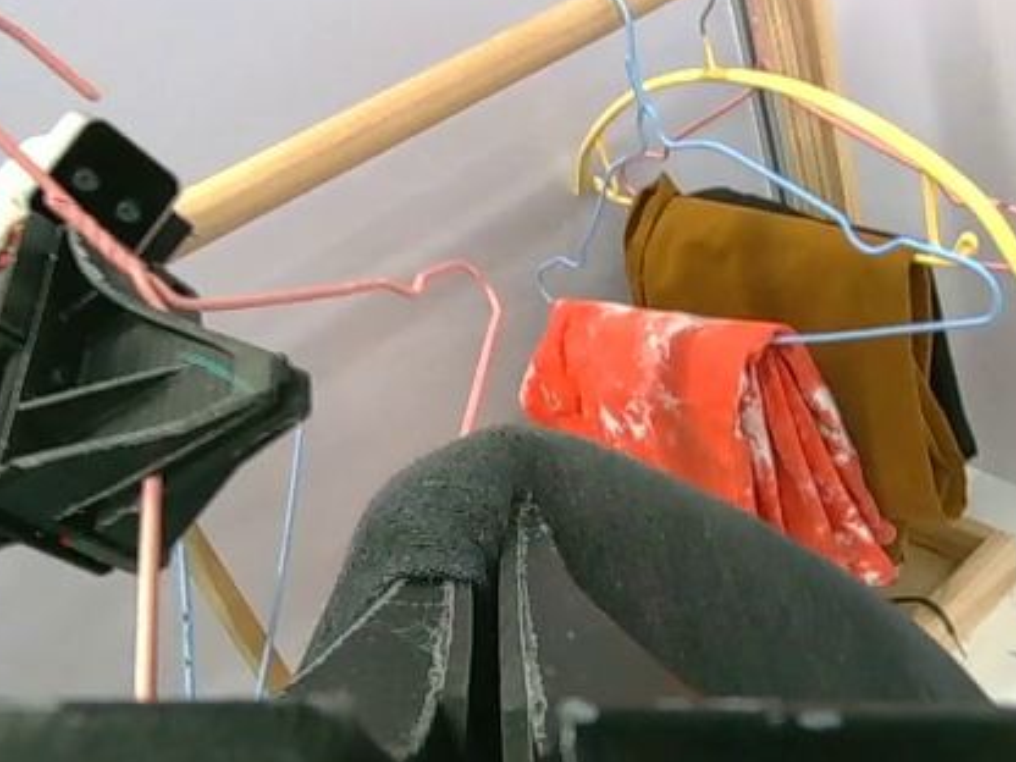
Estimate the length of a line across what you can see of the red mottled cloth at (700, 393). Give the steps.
Physical size ≈ 25.5 cm
Edge pixels: (551, 321), (861, 471)
Size in pixels = sqrt((861 - 551)^2 + (471 - 321)^2) = 344 px
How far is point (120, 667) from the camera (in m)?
0.770
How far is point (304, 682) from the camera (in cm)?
8.2
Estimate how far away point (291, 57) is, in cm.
69.3
